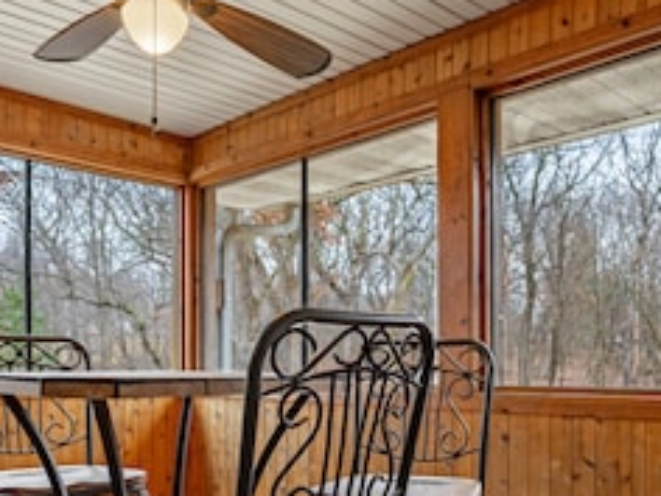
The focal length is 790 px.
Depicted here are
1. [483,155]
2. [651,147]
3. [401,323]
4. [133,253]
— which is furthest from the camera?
[133,253]

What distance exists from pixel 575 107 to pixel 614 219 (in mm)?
482

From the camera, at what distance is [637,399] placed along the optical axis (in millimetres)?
2449

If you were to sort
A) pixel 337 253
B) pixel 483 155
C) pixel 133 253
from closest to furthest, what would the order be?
pixel 483 155
pixel 337 253
pixel 133 253

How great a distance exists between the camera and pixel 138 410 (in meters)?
4.48

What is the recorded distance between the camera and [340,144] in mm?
3994

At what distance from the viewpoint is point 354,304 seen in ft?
12.7

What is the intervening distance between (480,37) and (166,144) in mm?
2256

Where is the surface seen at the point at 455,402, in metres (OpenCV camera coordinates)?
(0.51, 0.62, 3.04)

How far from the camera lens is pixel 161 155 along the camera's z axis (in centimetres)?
486

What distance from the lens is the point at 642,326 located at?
2.61 m

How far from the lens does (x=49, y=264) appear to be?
4349 millimetres

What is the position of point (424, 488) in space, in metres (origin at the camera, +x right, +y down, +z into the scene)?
(0.28, 0.71, 2.22)

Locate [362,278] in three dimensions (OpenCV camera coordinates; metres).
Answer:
(0.17, 0.17, 3.82)

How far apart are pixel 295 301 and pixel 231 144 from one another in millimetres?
1038

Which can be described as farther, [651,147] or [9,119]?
[9,119]

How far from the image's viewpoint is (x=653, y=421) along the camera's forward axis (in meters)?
2.39

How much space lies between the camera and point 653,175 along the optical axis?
8.80 ft

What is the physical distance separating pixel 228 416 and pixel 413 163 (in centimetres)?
174

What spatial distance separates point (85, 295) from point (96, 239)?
327 millimetres

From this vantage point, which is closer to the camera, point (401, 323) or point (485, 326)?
point (401, 323)

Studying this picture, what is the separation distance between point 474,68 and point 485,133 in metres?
0.26
